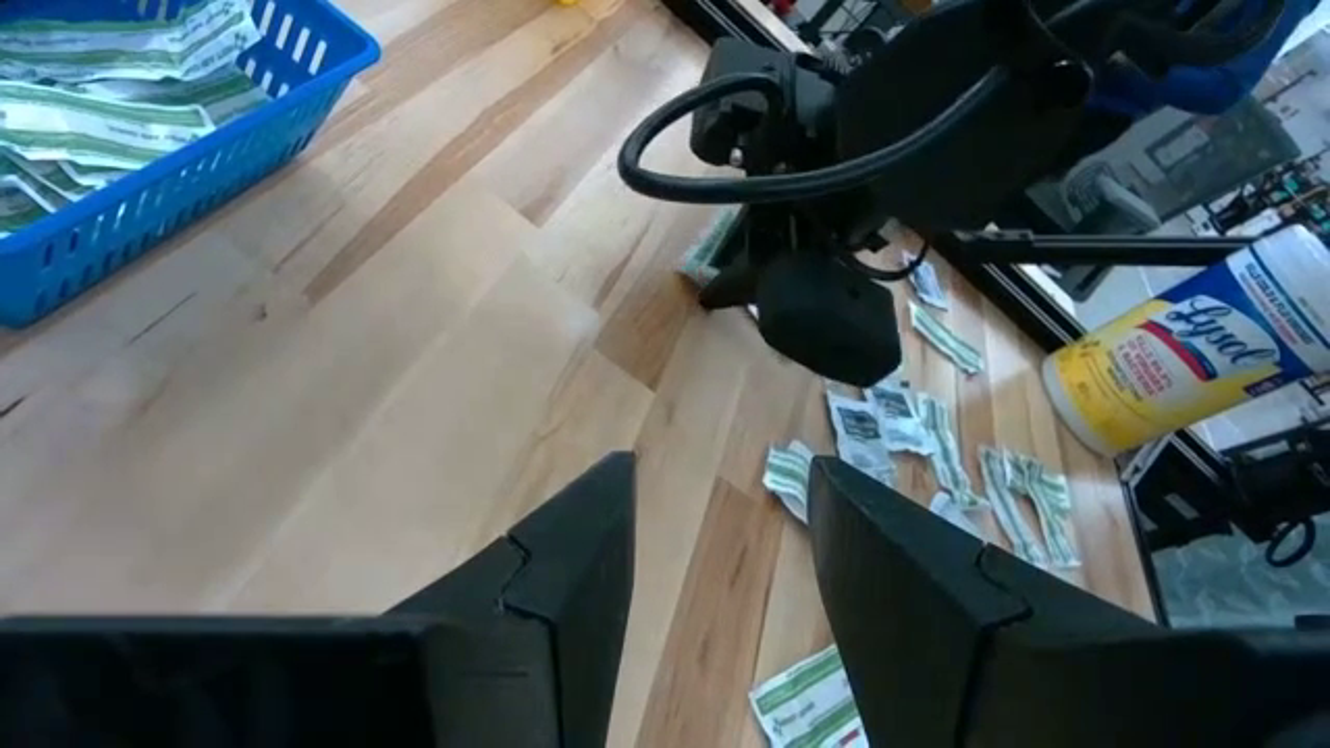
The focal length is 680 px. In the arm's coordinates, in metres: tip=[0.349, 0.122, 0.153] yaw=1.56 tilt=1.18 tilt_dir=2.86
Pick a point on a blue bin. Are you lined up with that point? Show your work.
Blue bin: pixel (67, 250)
Going straight down, the gripper lands at: (434, 725)
Gap right in the picture ~ -0.134 m
Gap up in the picture ~ 0.082 m
Picture right, in the arm's axes = (cos(yaw), sin(yaw)) = (cos(1.56), sin(1.56)) = (0.011, 1.000)
Picture up, in the arm's axes = (-sin(yaw), cos(yaw)) = (-1.000, 0.011)
Move = gap right * picture right + gap up * picture up = -0.134 * (0.011, 1.000) + 0.082 * (-1.000, 0.011) = (-0.083, -0.133) m
Goal = tip + move = (0.349, 0.122) + (-0.083, -0.133) = (0.266, -0.011) m
Length of the move = sqrt((-0.083)**2 + (-0.133)**2) = 0.157 m
Lined up (within 0.02 m)? 0.157 >= 0.02, so no
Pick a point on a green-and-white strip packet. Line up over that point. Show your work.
Green-and-white strip packet: pixel (805, 709)
Going straight down, the gripper lands at: (434, 725)
Gap right in the picture ~ 0.151 m
Gap up in the picture ~ 0.029 m
Picture right, in the arm's axes = (cos(yaw), sin(yaw)) = (cos(1.56), sin(1.56)) = (0.011, 1.000)
Picture up, in the arm's axes = (-sin(yaw), cos(yaw)) = (-1.000, 0.011)
Move = gap right * picture right + gap up * picture up = 0.151 * (0.011, 1.000) + 0.029 * (-1.000, 0.011) = (-0.027, 0.151) m
Goal = tip + move = (0.349, 0.122) + (-0.027, 0.151) = (0.322, 0.273) m
Length of the move = sqrt((-0.027)**2 + 0.151**2) = 0.153 m
Lined up already (within 0.02 m)? 0.153 >= 0.02, so no
